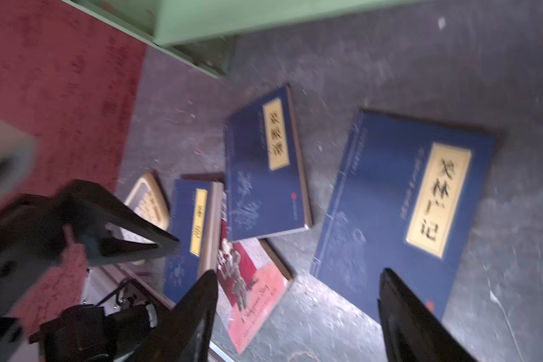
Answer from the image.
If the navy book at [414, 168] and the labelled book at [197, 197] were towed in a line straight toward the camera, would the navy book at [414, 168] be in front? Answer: yes
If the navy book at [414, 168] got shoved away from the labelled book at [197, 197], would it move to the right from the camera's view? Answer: yes
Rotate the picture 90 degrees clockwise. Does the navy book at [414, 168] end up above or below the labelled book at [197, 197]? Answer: below
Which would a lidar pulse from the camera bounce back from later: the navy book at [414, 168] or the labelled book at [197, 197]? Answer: the labelled book
